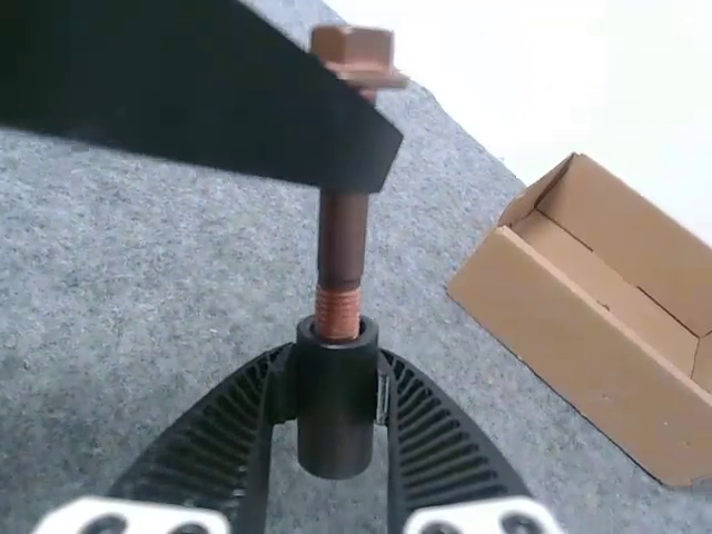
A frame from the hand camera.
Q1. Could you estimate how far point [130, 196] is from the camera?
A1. 0.295 m

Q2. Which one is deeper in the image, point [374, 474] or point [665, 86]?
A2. point [665, 86]

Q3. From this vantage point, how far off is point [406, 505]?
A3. 0.081 m

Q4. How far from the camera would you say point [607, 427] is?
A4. 0.322 m

